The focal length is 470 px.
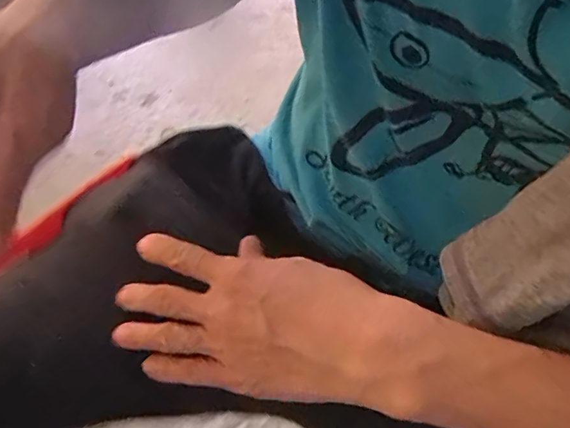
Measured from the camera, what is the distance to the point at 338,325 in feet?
0.793

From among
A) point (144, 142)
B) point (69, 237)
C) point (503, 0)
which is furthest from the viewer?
point (144, 142)

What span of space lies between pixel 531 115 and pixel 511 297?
91 mm

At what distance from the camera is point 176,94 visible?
3.538 feet

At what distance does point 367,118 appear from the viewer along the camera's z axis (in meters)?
0.322

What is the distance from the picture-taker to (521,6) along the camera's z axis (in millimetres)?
215

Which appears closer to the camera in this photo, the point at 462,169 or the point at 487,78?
the point at 487,78

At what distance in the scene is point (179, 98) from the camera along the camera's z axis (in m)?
1.076

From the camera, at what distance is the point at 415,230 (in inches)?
13.76

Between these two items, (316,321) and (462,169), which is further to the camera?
(462,169)

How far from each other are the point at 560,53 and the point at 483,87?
0.152ft

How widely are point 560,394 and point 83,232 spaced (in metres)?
0.323

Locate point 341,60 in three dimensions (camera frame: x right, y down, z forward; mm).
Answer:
(34, -95, 305)

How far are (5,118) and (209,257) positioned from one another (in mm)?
131

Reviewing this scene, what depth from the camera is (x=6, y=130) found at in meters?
0.192

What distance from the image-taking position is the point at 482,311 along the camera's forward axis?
0.268 metres

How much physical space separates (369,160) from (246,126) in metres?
0.796

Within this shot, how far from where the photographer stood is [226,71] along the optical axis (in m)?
1.132

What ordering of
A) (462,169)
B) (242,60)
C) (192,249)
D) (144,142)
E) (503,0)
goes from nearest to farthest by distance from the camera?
(503,0) → (192,249) → (462,169) → (144,142) → (242,60)

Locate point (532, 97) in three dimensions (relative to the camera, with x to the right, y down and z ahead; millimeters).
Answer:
(117, -55, 244)

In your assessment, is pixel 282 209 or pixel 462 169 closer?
pixel 462 169

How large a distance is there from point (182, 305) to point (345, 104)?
0.169m

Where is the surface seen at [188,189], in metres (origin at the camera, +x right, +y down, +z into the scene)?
(-0.087, -0.021, 0.412)
